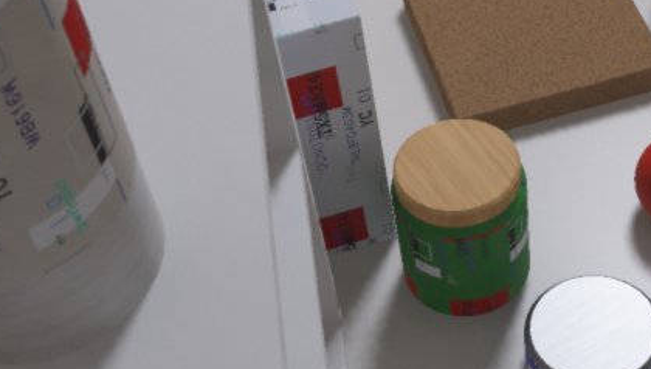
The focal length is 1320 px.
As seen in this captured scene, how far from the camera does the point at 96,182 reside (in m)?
0.405

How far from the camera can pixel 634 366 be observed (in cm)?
76.6

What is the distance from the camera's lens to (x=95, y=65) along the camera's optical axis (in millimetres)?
399

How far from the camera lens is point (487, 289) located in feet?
2.698

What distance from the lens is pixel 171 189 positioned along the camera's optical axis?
479 mm

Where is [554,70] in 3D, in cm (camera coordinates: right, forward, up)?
(16.5, 94.7, 8.2)

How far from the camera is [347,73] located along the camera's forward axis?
77.8 cm

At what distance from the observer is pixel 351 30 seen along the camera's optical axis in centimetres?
75.4

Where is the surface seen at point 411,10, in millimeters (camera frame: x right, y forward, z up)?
(66, 1014, 133)

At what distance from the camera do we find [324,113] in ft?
2.615

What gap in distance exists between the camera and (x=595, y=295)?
0.803 meters
